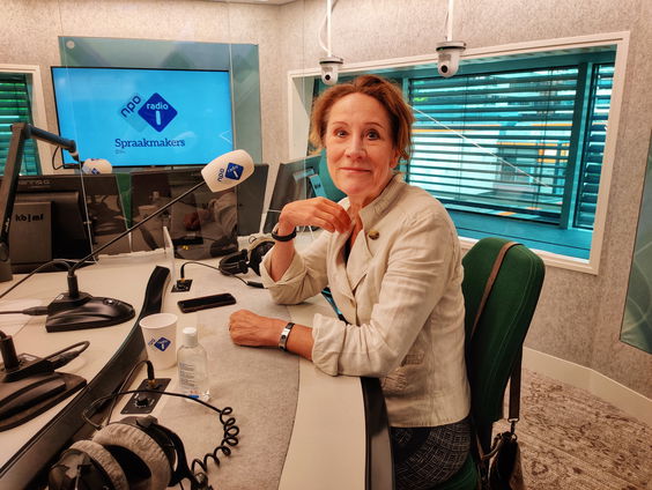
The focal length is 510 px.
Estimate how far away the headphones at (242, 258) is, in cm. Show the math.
Edge pixels: (221, 273), (274, 240)
True size parallel to the image plane ≈ 20.1 cm
Size in the image = √((274 - 221)² + (273 - 240)²) = 62 px
Depth = focal length · true size / size in the image = 510 · 20.1 / 62 = 165.3 cm
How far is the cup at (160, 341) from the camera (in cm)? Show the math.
Edge pixels: (159, 313), (159, 370)
True size parallel to the image plane ≈ 11.2 cm
Size in the image = 370 - 313 = 57 px
Depth = focal length · true size / size in the image = 510 · 11.2 / 57 = 100.2 cm
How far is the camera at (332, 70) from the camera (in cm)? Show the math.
Edge pixels: (331, 56), (331, 85)
True size parallel to the image plane ≈ 18.5 cm
Size in the image = 85 - 56 = 29 px
Depth = focal length · true size / size in the image = 510 · 18.5 / 29 = 325.3 cm
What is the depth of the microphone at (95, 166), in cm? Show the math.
Edge pixels: (81, 167), (112, 167)
True size parallel to the image plane ≈ 12.4 cm
Size in the image = 112 - 81 = 31 px
Depth = focal length · true size / size in the image = 510 · 12.4 / 31 = 204.0 cm
